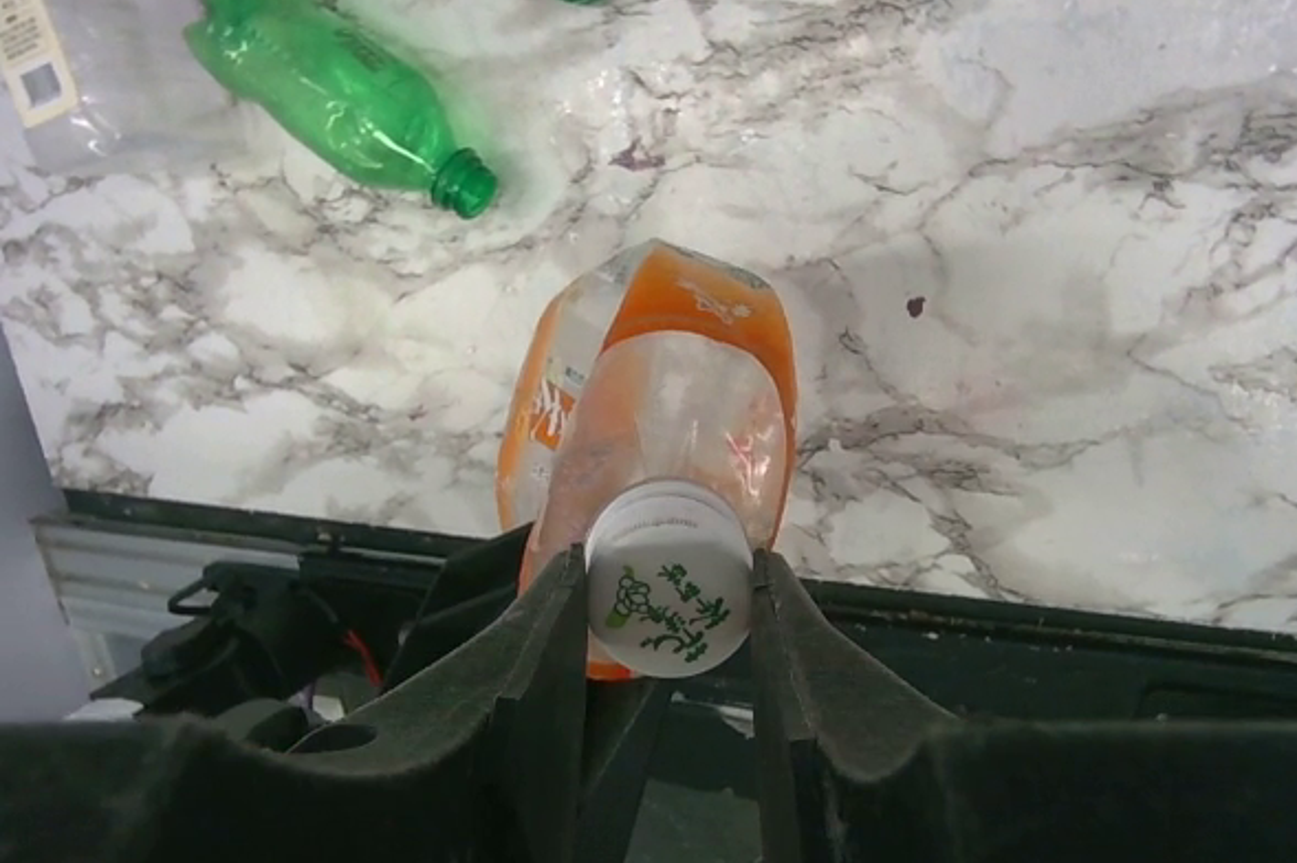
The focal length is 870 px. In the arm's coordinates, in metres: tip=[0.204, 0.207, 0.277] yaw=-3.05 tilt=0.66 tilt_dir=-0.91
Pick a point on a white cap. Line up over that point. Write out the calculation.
White cap: pixel (668, 591)
Where the gripper would land: (677, 577)
Gap right in the image: about 0.001 m
Gap up in the image: about 0.000 m
Image right, in the arm's axes = (cos(yaw), sin(yaw)) = (cos(-3.05), sin(-3.05)) = (-0.996, -0.091)
Image up, in the arm's axes = (-sin(yaw), cos(yaw)) = (0.091, -0.996)
Move = gap right * image right + gap up * image up = 0.001 * (-0.996, -0.091) + 0.000 * (0.091, -0.996) = (-0.001, 0.000) m
New position = tip + move = (0.204, 0.207) + (-0.001, 0.000) = (0.203, 0.207) m
Distance to move = sqrt((-0.001)^2 + 0.000^2) = 0.001 m
Lined up to begin with (within 0.02 m)? 0.001 < 0.02, so yes
